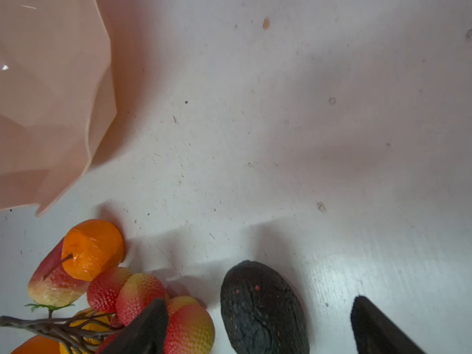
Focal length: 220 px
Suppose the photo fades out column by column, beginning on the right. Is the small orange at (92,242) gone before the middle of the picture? no
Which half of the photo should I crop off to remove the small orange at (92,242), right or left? left
